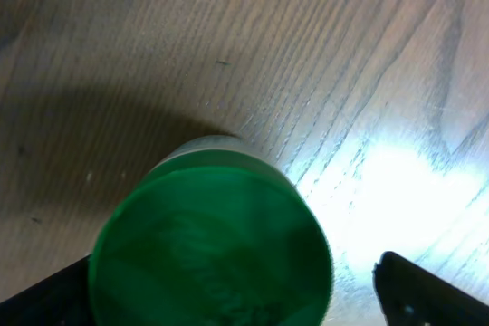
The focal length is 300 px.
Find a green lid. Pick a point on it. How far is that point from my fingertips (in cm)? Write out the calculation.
Where the fingertips would meet: pixel (238, 267), depth ≈ 9.5 cm
Green lid: pixel (210, 257), depth ≈ 7.8 cm
Forward = object depth - fingertip depth = 7.8 - 9.5 = -1.7 cm
Right of the fingertips ≈ -0.7 cm
Down from the fingertips ≈ -0.9 cm
Straight-line distance = √(forward² + right² + down²) = √((-1.7)² + (-0.7)² + (-0.9)²) = 2.0 cm
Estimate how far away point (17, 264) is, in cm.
15.9
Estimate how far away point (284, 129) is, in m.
0.156
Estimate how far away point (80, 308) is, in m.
0.079
